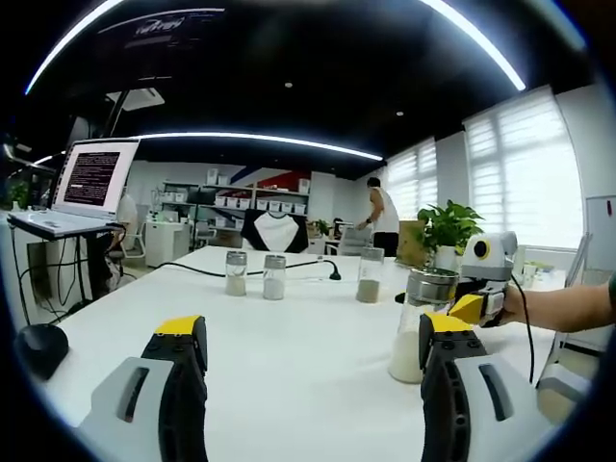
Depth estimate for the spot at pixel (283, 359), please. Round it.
0.2 metres
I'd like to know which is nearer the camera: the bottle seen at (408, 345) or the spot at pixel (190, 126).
the bottle seen at (408, 345)
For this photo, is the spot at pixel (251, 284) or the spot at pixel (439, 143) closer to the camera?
the spot at pixel (251, 284)
